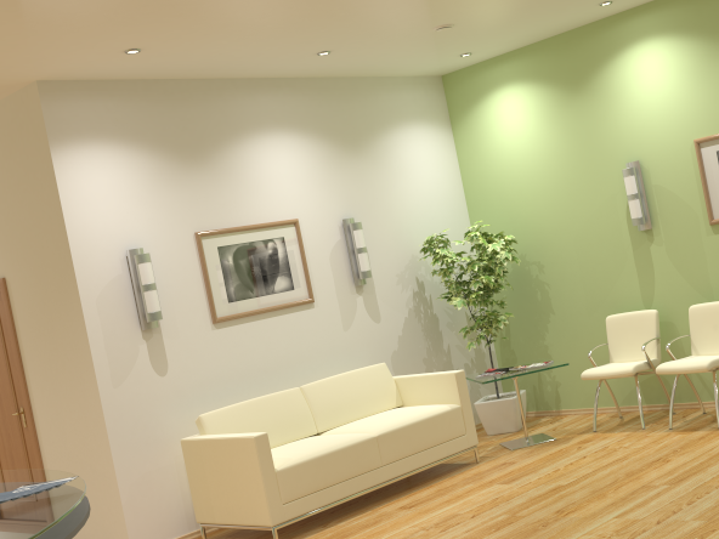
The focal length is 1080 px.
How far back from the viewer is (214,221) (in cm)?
834

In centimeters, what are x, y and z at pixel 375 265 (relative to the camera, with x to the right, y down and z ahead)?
(15, -4, 940)

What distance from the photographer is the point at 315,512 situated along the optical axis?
23.9 feet

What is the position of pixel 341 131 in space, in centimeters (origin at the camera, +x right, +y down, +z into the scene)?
(-15, -119, 935)

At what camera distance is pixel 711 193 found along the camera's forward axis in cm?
839

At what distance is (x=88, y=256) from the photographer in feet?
25.0

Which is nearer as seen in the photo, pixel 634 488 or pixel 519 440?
pixel 634 488

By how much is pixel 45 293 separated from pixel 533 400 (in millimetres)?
4543

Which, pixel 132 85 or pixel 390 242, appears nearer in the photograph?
pixel 132 85

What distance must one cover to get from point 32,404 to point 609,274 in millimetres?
4793

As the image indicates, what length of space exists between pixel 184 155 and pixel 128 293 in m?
1.17

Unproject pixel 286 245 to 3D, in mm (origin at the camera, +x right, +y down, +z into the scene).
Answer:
(-586, -191, 8767)

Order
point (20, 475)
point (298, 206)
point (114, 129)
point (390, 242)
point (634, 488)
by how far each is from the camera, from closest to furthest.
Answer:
point (20, 475) → point (634, 488) → point (114, 129) → point (298, 206) → point (390, 242)

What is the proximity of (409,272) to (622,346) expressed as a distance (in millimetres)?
2006

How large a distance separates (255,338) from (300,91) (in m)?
2.14

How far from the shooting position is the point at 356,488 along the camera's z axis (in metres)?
7.55

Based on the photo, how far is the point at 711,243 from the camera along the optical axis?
27.7 ft

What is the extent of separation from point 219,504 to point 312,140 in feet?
10.6

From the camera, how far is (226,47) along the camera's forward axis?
757 cm

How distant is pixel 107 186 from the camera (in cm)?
778

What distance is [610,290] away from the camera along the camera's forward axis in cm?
923

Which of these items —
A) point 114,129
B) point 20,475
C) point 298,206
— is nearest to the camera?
point 20,475

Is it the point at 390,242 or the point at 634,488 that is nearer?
the point at 634,488
